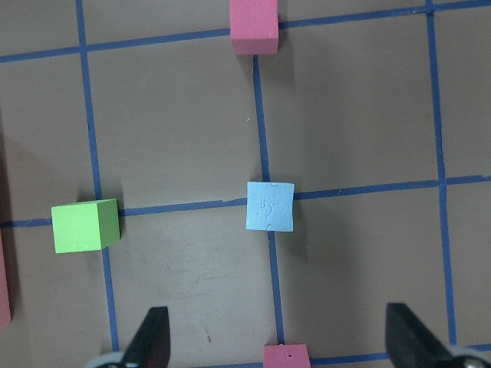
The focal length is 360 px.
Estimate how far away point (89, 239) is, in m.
0.45
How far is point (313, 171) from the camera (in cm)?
49.5
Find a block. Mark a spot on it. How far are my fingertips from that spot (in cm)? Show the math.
Where the fingertips would meet: pixel (275, 312), depth ≈ 16.0 cm
Block: pixel (84, 225), depth ≈ 44.9 cm
Ahead = object depth - fingertip depth = 44.9 - 16.0 = 28.9 cm
Right of the fingertips ≈ -21.8 cm
Down from the fingertips ≈ -0.7 cm
Distance = √(ahead² + right² + down²) = √(28.9² + (-21.8)² + (-0.7)²) = 36.2 cm
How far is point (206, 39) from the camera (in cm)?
49.6
